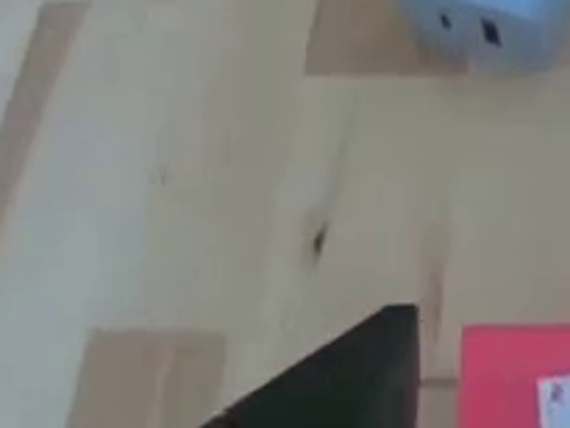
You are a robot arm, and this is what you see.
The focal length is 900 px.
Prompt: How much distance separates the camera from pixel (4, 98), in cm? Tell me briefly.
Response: The distance between the lens and pixel (4, 98) is 28.2 cm.

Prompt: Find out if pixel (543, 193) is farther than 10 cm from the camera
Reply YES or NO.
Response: YES

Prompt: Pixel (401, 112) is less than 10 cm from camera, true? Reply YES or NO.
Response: NO

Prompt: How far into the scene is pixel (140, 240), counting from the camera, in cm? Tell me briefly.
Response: Looking through the camera, pixel (140, 240) is about 24.8 cm away.

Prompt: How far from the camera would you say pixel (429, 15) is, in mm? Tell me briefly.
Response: In this image, the depth of pixel (429, 15) is roughly 231 mm.

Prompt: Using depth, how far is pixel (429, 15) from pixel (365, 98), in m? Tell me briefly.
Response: As the crow flies, pixel (429, 15) to pixel (365, 98) is 0.028 m.

